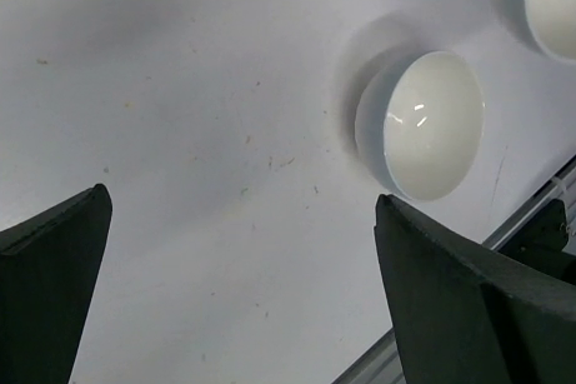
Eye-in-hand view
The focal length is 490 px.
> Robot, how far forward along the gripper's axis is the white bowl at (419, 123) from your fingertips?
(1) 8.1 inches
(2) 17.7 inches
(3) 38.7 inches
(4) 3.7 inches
(1)
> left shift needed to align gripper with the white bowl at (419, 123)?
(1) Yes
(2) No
(2)
